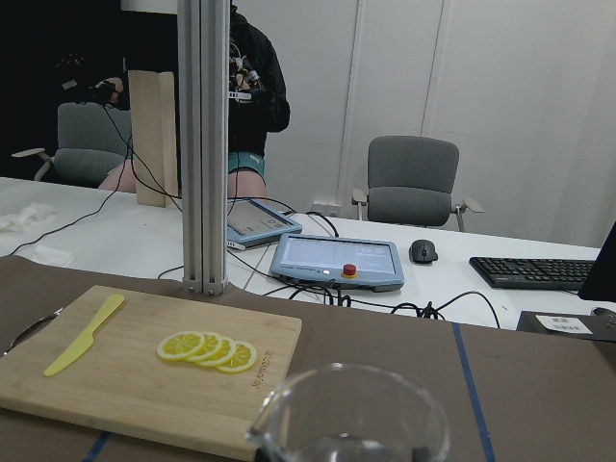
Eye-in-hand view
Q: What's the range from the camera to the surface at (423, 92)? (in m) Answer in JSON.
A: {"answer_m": 2.40}
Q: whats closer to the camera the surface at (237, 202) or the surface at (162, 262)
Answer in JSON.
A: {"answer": "surface at (162, 262)"}
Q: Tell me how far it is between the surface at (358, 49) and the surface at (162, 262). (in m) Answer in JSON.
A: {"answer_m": 1.78}
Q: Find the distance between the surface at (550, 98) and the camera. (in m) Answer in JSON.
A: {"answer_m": 2.35}
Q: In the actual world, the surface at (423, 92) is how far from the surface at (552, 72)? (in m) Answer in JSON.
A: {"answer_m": 0.66}
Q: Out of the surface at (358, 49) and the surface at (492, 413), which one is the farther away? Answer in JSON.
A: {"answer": "surface at (358, 49)"}
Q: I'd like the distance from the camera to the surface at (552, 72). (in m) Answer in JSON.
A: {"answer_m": 2.30}
